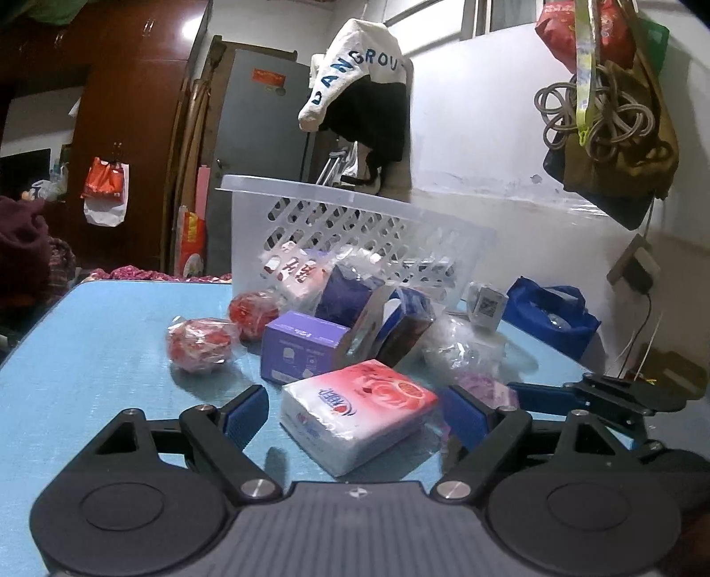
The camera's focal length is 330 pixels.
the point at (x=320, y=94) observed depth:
106 cm.
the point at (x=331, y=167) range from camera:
186 cm.
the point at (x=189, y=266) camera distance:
234 cm.
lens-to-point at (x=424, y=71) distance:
119 cm.
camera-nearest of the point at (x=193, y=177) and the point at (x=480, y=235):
The point at (x=480, y=235).
